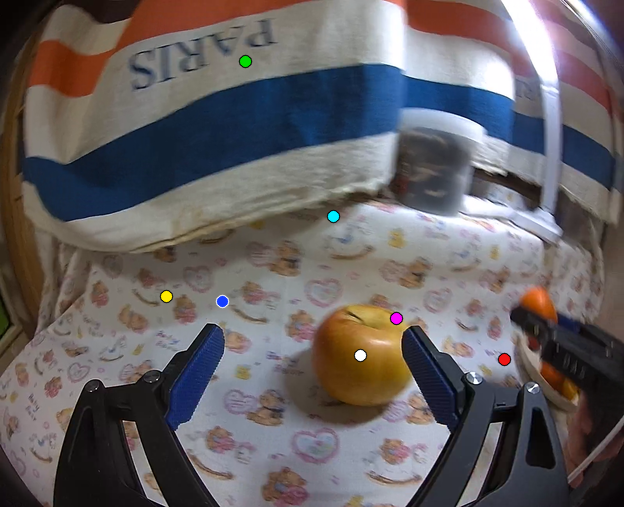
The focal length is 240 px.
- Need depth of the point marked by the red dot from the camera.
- Close to 8.4 inches.
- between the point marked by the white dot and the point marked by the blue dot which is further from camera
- The point marked by the blue dot, I'd say.
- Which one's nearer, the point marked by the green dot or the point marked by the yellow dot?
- The point marked by the green dot is closer.
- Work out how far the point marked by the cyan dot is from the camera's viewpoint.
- It's about 8.4 inches away.
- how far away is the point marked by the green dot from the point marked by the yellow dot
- Looks like 9.9 inches.
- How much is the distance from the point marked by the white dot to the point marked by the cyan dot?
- I'd say 4.8 inches.
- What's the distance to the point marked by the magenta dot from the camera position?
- That's 7.3 inches.
